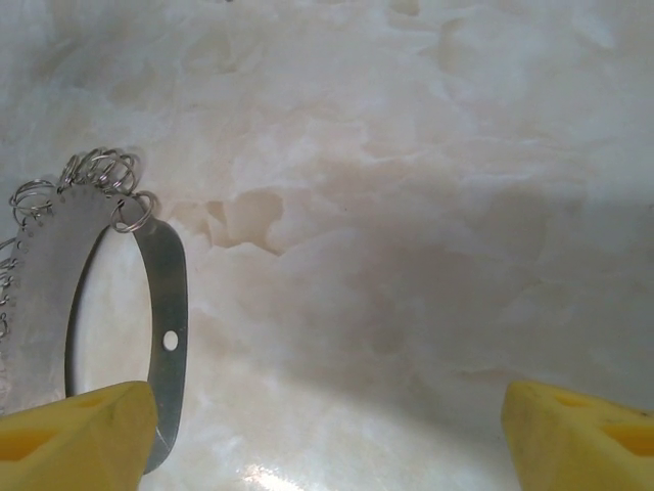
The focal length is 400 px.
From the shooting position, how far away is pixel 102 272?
199 mm

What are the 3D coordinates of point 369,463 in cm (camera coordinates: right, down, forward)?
(1.4, 7.2, 13.5)

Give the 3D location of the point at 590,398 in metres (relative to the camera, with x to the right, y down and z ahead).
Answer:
(0.052, 0.030, 0.079)

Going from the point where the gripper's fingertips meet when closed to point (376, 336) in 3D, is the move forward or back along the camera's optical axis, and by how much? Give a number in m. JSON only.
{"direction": "forward", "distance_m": 0.049}

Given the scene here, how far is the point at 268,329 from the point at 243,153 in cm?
7.9

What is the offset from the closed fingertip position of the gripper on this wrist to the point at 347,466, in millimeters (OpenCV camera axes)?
(7, 40, 44)

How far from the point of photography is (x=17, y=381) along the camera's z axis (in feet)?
0.683

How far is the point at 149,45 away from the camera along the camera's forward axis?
0.218 meters

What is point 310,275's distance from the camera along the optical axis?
156mm

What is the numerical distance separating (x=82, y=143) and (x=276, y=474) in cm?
20.2

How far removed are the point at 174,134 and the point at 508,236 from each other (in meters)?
0.160

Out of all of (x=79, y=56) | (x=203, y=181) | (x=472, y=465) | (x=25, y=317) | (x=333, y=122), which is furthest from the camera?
(x=79, y=56)

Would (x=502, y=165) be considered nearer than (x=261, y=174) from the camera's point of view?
Yes

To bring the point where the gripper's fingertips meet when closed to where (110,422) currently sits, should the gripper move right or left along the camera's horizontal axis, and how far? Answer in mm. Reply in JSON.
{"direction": "left", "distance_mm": 42}

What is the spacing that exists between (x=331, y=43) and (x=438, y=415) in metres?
0.153

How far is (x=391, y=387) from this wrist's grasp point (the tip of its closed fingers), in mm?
50

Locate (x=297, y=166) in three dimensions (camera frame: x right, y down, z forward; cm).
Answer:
(-1.2, -3.5, 16.8)

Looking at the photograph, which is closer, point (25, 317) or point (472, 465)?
point (472, 465)

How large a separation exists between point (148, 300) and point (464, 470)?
14.6 centimetres

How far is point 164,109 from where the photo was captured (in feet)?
0.673

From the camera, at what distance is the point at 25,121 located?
0.252 metres

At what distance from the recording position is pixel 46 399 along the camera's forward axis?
197 millimetres

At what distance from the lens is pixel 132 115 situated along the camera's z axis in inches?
8.41

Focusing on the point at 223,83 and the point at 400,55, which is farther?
the point at 223,83

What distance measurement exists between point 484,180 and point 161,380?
15.4 cm

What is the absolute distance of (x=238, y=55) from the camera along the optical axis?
0.630 ft

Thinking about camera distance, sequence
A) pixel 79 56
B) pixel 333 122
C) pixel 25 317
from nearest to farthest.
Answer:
pixel 333 122 < pixel 25 317 < pixel 79 56
